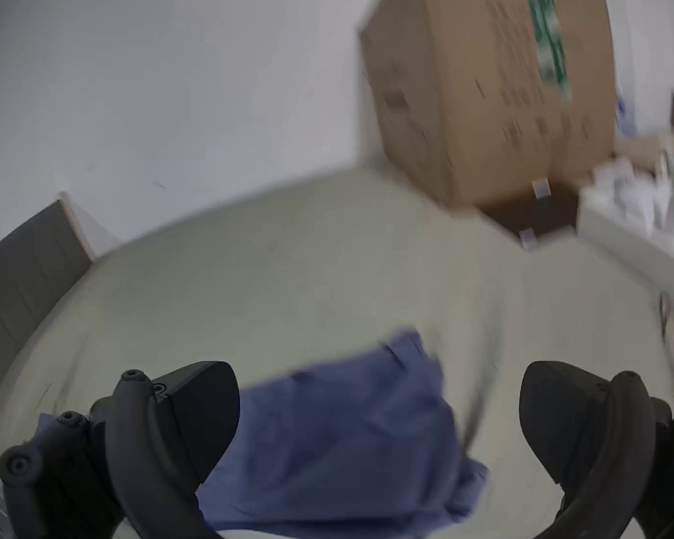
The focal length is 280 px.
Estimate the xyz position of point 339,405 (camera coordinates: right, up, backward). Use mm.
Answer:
(-1, -135, -255)

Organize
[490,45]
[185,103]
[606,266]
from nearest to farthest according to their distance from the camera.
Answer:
[606,266] → [490,45] → [185,103]

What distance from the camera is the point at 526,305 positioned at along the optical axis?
28.8cm

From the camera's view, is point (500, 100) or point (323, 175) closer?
point (500, 100)

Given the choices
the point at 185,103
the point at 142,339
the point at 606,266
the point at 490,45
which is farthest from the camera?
the point at 185,103

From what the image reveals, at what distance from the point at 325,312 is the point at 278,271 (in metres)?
0.170

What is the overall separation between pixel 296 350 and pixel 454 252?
289 millimetres

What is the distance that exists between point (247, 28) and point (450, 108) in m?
0.842

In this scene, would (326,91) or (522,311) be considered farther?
(326,91)

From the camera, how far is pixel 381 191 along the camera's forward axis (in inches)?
29.23

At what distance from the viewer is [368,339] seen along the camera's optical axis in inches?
13.00

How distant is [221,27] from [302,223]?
2.684 feet

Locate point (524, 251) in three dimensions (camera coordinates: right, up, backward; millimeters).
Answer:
(294, 23, -366)

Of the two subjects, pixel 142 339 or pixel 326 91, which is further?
pixel 326 91

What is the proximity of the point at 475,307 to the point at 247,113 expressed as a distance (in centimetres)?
97.8

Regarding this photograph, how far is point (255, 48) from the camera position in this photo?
74.9cm

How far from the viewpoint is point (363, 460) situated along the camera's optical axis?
20.1 centimetres

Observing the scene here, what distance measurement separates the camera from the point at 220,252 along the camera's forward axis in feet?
2.242

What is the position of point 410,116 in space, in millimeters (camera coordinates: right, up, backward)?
(169, 364, -570)

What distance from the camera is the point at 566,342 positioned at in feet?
0.740

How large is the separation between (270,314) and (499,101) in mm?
548

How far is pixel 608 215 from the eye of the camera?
270 millimetres

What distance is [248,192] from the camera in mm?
1038
